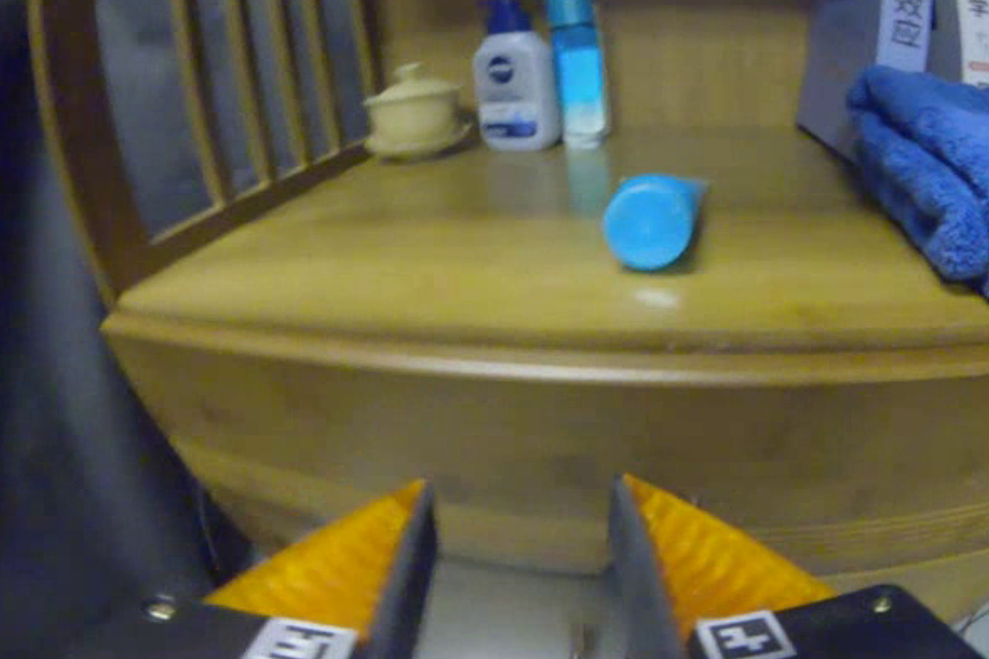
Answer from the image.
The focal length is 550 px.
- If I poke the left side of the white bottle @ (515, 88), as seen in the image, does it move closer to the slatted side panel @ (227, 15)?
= no
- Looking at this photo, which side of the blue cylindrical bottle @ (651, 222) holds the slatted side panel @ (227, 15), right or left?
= left
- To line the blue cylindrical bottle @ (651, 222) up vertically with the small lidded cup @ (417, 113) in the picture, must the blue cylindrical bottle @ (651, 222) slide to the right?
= no
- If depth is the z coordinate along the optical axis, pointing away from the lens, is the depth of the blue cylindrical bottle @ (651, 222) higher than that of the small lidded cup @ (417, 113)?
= no
